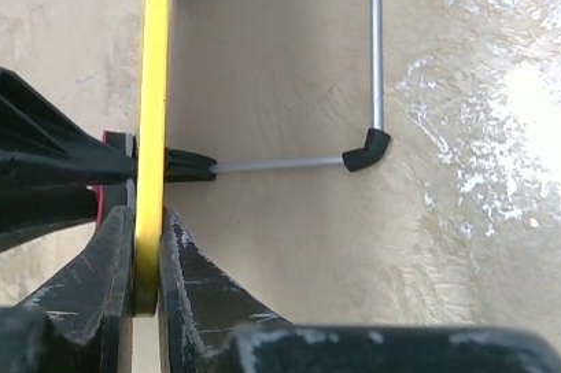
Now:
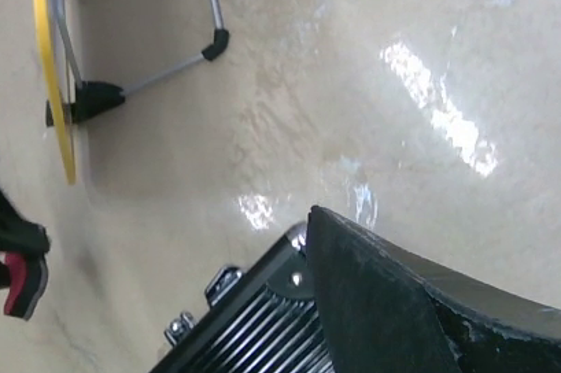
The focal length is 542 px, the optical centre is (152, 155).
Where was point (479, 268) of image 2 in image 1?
out of view
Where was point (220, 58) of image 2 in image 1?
[367, 171]
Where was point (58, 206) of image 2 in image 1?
hidden
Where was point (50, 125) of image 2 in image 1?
hidden
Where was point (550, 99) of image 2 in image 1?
out of view
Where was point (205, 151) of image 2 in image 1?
[315, 301]
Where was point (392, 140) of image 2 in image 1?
out of view
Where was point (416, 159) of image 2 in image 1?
out of view
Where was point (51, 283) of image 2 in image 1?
out of view
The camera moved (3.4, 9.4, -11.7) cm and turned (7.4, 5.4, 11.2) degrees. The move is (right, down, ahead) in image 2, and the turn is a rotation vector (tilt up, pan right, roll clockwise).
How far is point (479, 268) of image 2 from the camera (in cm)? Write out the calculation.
Same point in image 1: out of view, so can't triangulate
Depth: about 26.3 cm
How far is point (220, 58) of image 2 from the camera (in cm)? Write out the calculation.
Same point in image 1: (367, 171)
Lens distortion: small
Without the rotation = (367, 171) rotated by (-7.4, -5.4, -11.2) degrees = (317, 203)
Shift in y = 203 - 58 = 145 px
Pixels from centre = 203 - 155 = 48 px
Depth = (focal length * move down - pixels from centre * move ahead) / shift = (542 * 9.4 - 48 * (-11.7)) / 145 = (5094.8 - (-561.6)) / 145 = 5656.4 / 145 = 39.0 cm
